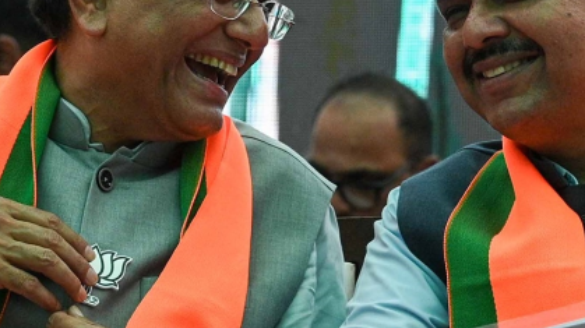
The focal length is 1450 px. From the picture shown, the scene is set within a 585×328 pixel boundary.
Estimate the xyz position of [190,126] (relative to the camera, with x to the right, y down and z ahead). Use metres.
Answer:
(-0.20, -0.07, 2.79)

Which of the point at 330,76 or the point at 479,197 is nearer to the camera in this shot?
the point at 479,197

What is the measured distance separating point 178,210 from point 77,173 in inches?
8.0

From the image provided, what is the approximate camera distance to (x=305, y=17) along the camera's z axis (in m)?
4.44

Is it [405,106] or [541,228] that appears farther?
[405,106]

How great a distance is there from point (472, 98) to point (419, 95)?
5.46 ft

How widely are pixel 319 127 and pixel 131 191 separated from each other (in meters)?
1.74

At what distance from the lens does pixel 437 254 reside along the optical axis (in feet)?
8.78

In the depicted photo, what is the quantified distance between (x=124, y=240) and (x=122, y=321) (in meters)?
0.16

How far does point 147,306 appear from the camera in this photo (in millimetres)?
2593

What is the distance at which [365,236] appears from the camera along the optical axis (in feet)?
11.6

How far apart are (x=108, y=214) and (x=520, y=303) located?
791 millimetres

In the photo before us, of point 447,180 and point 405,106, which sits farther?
point 405,106

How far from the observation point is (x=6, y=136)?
276 cm

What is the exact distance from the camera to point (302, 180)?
2.91 m

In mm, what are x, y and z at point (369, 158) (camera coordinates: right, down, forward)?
(240, -17, 4511)

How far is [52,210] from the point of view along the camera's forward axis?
2743mm

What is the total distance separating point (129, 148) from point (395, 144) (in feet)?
5.72

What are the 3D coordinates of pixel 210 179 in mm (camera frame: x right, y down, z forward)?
(-160, 30, 2821)

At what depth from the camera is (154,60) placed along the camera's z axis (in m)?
2.79

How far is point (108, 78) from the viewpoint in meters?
2.84
